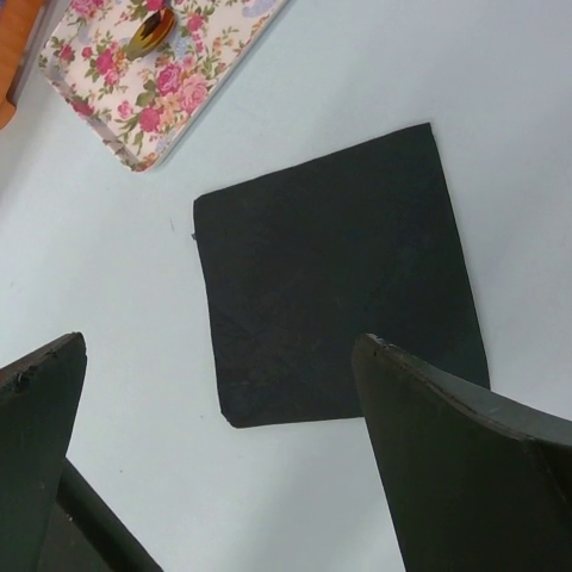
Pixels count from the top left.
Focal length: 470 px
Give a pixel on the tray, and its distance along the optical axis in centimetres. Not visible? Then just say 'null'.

(157, 84), 44.0 cm

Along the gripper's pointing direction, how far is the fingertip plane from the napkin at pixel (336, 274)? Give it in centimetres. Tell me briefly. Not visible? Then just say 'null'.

The napkin at pixel (336, 274) is 14.9 cm ahead.

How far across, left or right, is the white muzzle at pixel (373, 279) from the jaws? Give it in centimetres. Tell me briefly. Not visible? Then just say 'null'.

null

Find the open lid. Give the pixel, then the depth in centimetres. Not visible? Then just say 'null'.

null

